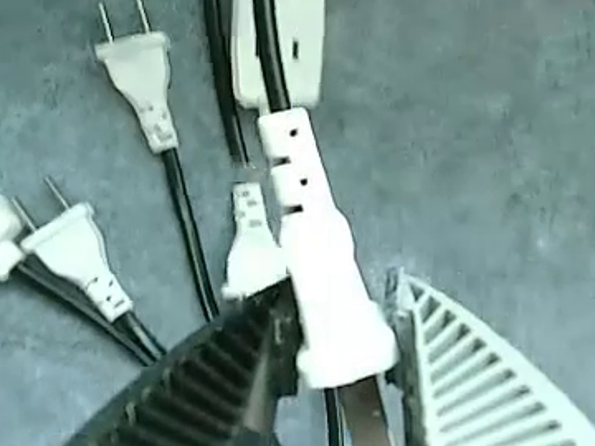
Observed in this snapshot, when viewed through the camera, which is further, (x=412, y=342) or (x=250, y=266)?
(x=250, y=266)

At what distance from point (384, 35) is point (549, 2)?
6.0 cm

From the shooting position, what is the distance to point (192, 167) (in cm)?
26.0

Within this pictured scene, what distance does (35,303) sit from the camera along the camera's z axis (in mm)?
262

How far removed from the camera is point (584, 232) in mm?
254

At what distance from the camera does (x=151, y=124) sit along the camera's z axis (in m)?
0.253

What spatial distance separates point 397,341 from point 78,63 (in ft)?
0.610

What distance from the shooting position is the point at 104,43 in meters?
0.259

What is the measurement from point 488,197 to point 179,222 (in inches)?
4.22

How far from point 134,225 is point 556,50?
16.0cm

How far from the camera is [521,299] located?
253 mm

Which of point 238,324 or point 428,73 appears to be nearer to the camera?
point 238,324

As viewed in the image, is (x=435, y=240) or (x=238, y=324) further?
(x=435, y=240)

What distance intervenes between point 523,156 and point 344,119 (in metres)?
0.064

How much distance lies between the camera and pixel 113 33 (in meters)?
0.264

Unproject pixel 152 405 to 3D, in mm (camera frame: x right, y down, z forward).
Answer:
(-19, 24, 100)

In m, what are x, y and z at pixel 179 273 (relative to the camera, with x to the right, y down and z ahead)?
(-0.040, 0.017, 0.260)

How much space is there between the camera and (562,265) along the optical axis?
0.253 metres

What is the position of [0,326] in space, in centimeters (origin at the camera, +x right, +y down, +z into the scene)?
(-9.9, 3.5, 26.2)

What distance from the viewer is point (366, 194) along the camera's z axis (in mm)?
257
